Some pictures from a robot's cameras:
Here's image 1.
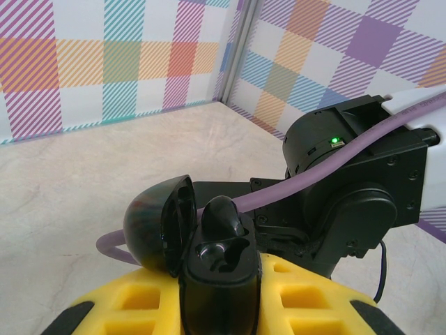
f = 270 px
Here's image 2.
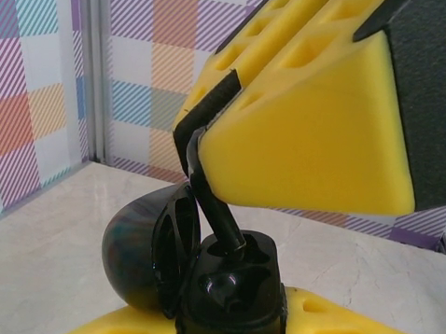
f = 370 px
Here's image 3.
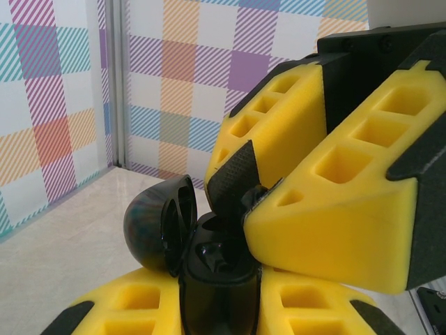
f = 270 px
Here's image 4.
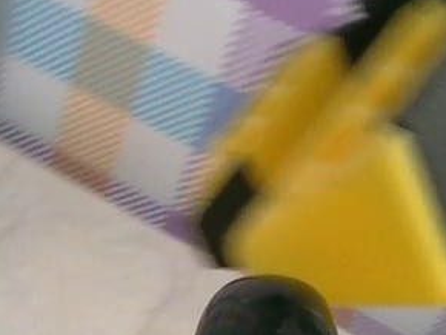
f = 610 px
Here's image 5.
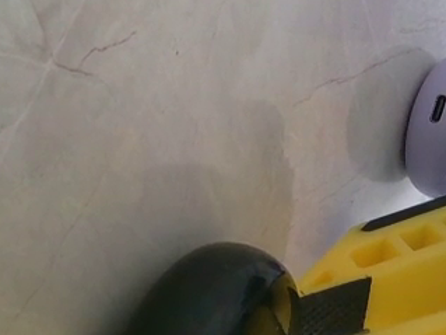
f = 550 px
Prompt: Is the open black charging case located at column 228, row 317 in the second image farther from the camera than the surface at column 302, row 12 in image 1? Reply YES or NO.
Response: NO

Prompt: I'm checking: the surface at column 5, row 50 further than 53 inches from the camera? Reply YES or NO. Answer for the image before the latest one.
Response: NO

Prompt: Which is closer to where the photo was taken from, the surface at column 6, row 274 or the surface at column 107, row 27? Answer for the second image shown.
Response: surface at column 6, row 274

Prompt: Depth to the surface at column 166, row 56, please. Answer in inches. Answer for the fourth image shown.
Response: 28.3

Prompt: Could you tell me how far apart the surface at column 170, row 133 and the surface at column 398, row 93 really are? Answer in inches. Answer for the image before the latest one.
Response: 25.4

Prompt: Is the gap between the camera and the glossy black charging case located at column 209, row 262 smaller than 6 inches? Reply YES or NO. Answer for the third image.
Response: YES

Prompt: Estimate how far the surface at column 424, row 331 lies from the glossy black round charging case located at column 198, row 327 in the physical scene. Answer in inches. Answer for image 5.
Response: 1.7

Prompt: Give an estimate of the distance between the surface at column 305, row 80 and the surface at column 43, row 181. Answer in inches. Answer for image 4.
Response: 23.3

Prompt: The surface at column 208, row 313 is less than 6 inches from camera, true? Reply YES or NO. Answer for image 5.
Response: YES

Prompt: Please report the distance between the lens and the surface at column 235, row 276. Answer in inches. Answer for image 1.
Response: 2.6

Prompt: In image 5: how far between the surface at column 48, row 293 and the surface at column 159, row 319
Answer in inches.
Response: 0.7

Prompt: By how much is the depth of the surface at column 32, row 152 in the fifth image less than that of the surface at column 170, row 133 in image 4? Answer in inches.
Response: 26.4

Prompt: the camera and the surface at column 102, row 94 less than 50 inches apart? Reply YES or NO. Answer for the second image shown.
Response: YES

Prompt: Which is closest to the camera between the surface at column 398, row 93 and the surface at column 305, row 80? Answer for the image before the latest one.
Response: surface at column 398, row 93

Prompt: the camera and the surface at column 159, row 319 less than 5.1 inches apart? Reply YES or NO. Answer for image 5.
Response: YES

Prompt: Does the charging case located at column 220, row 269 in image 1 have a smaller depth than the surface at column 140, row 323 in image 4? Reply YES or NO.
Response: YES

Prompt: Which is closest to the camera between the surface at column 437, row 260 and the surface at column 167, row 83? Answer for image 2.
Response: surface at column 437, row 260

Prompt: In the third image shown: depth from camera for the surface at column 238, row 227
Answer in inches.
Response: 3.4

